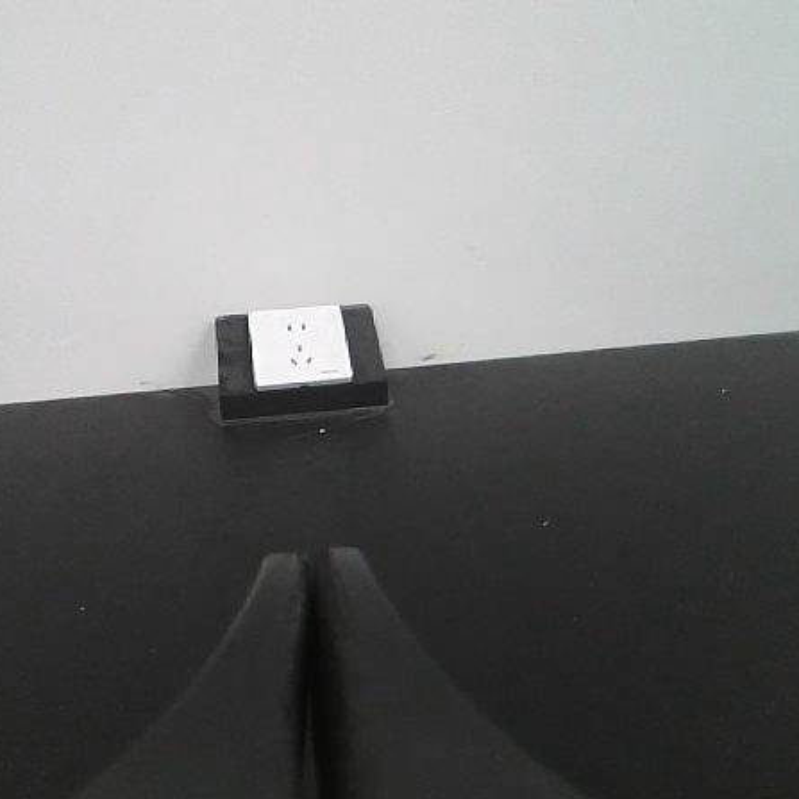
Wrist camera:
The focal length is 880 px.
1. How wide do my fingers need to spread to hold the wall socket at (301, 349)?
Approximately 8.1 cm.
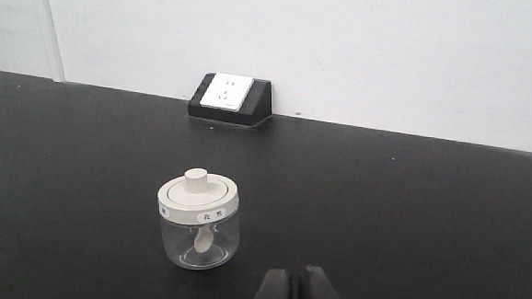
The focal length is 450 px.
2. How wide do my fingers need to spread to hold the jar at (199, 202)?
Approximately 7.7 cm.
